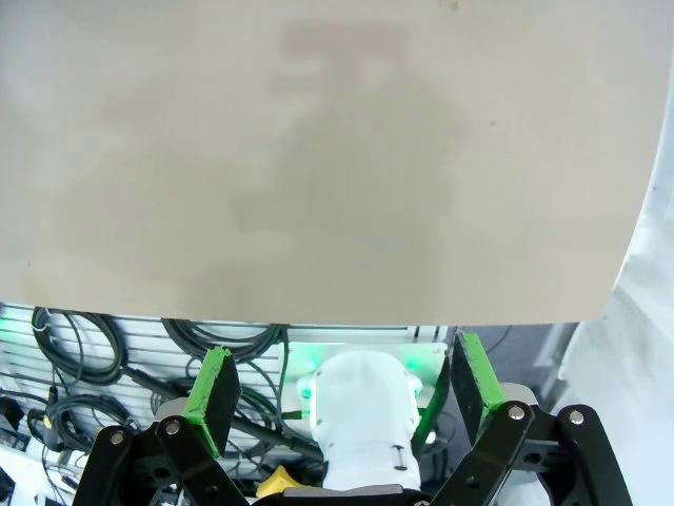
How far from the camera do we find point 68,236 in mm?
277

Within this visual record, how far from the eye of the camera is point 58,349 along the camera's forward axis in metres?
0.52

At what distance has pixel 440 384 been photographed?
0.56 meters

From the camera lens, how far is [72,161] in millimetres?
246

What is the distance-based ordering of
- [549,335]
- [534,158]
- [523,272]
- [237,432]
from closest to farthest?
[534,158] → [523,272] → [237,432] → [549,335]

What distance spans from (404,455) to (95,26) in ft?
1.67

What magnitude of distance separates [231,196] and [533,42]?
249mm

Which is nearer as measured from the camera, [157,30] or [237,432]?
[157,30]

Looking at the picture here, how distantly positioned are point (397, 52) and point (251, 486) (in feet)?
2.64

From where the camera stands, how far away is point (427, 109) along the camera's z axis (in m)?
0.24

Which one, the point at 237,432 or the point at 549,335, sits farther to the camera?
the point at 549,335

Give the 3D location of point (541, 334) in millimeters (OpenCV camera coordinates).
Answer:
(922, 325, 1530)

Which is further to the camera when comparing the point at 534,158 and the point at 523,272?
the point at 523,272

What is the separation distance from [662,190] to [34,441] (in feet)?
6.62

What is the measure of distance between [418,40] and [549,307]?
0.27m

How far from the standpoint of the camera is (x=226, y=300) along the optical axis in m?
0.31

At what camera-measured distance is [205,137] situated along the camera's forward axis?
0.25m

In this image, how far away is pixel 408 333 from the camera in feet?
1.71

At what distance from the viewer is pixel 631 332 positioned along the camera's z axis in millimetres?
1112

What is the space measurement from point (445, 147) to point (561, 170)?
0.341 ft

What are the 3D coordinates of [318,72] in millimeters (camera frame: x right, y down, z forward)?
(-12, -124, 229)

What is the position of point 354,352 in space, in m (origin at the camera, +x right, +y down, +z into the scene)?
(0.024, 0.124, 0.518)

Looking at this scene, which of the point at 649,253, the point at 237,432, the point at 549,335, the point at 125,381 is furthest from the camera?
the point at 549,335
